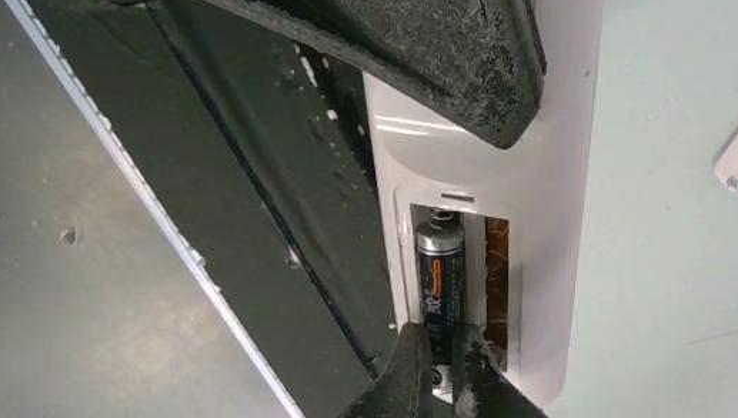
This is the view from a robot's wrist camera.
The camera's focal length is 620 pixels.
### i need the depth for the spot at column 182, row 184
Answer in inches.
14.3 in

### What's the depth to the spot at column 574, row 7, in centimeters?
9.7 cm

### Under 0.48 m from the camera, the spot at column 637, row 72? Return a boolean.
true

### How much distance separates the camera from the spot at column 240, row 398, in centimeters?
41.4 cm

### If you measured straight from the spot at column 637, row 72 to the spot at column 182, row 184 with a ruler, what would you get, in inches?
9.9 in

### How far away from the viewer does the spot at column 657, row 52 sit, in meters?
0.285 m

